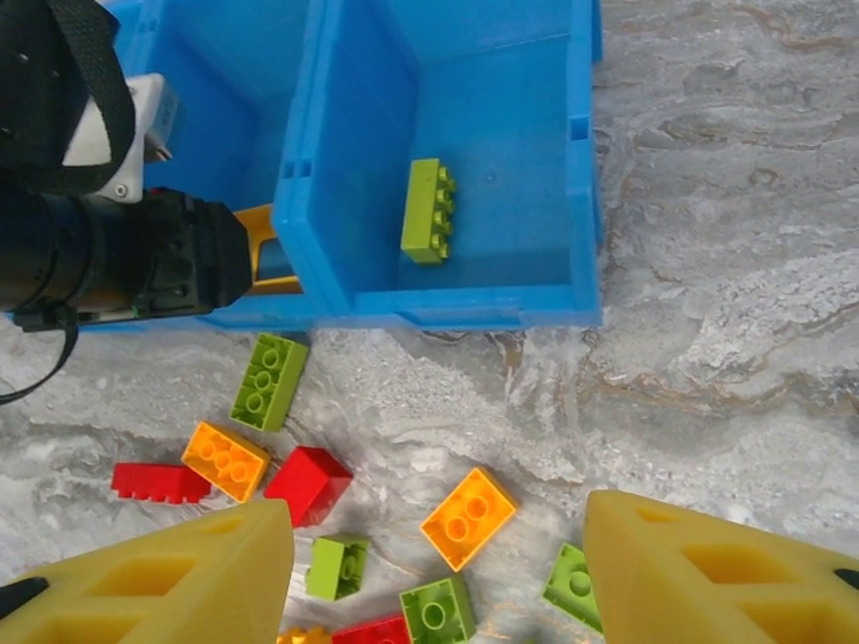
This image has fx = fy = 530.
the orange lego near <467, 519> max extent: 5 centimetres
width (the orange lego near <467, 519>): 3 centimetres
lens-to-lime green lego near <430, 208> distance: 34 centimetres
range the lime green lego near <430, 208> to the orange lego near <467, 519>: 19 centimetres
